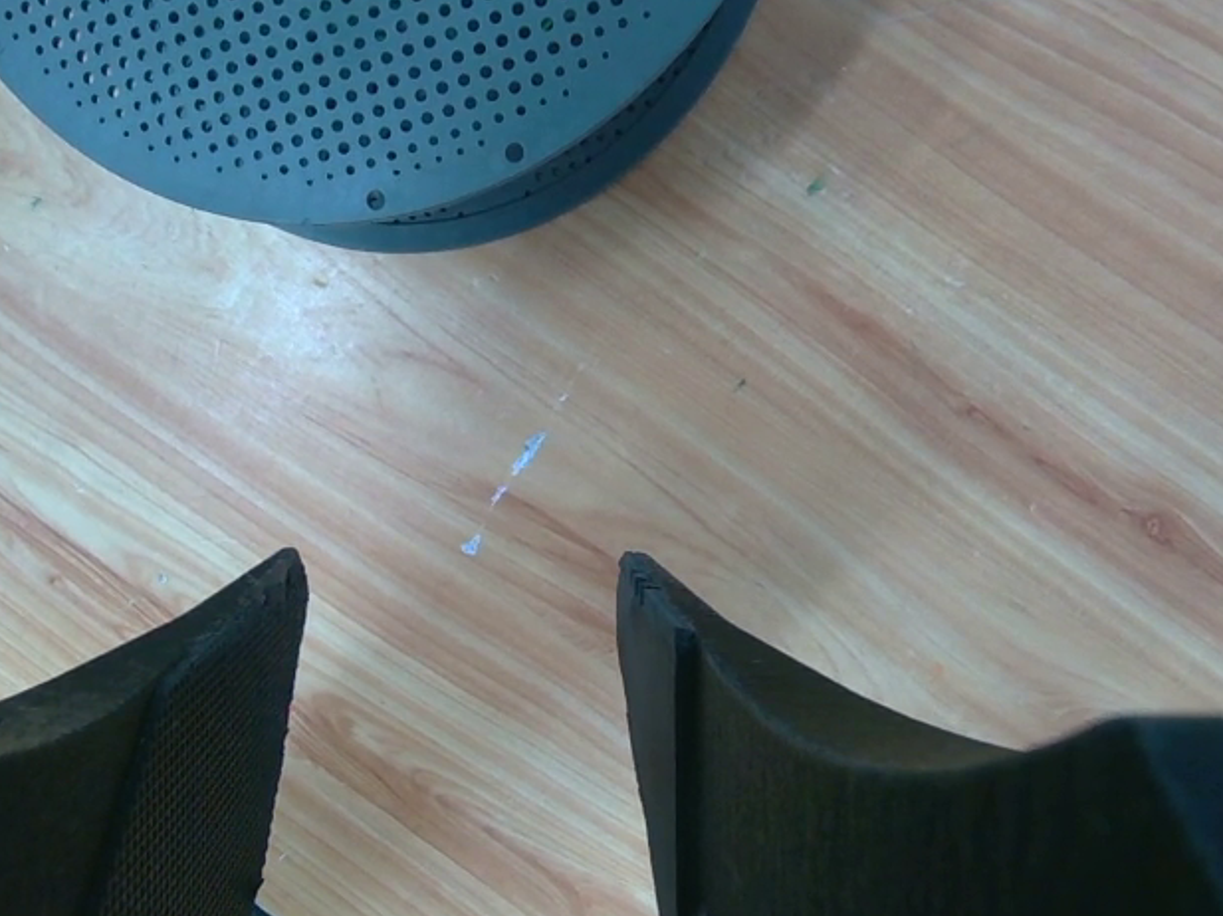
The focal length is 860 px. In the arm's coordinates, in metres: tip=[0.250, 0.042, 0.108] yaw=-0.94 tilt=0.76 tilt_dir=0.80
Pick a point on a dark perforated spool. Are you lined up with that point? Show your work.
Dark perforated spool: pixel (397, 119)
Spot straight below the gripper: (534, 488)
Error right in the image ≈ -0.019 m
Error up in the image ≈ 0.086 m
Image right, in the arm's axes = (cos(yaw), sin(yaw)) = (cos(-0.94), sin(-0.94)) = (0.590, -0.808)
Image up, in the arm's axes = (-sin(yaw), cos(yaw)) = (0.808, 0.590)
Move = error right × image right + error up × image up = -0.019 × (0.590, -0.808) + 0.086 × (0.808, 0.590) = (0.058, 0.066) m
Goal = tip + move = (0.250, 0.042) + (0.058, 0.066) = (0.308, 0.108) m
Distance to move = √(0.058² + 0.066²) = 0.088 m
Lined up (within 0.02 m)? 0.088 ≥ 0.02, so no
